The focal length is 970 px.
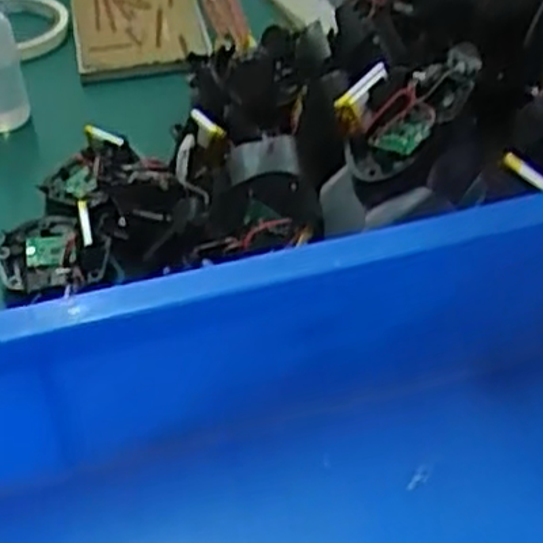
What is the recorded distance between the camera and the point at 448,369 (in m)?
0.402

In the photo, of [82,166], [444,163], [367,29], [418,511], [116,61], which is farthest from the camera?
[116,61]

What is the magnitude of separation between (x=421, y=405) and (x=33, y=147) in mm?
312

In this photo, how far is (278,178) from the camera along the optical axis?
0.417m

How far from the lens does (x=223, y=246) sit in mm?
398

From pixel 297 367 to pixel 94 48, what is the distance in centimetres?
36.6

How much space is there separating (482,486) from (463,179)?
0.130 m

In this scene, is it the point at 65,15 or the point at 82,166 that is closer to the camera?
the point at 82,166

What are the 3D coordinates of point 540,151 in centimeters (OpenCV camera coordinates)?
(11.6, -5.1, 41.0)

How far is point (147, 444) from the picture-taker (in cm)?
38.4

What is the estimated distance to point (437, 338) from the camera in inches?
15.58

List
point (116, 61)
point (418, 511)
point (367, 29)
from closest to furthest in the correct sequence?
point (418, 511) → point (367, 29) → point (116, 61)

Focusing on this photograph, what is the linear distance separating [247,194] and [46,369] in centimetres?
12.0

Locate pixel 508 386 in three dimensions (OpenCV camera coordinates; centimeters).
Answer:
(10.0, 4.8, 40.6)

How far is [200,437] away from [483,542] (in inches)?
4.57

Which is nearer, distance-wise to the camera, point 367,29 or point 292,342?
point 292,342

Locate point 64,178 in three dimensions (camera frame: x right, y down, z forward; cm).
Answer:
(-11.6, -5.2, 54.8)

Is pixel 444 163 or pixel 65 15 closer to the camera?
pixel 444 163

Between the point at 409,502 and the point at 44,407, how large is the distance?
14.3cm

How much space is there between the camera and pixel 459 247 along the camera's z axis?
0.377m

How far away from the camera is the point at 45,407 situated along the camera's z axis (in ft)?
1.190

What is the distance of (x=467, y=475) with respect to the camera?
378 millimetres

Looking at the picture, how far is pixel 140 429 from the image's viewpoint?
37.9cm
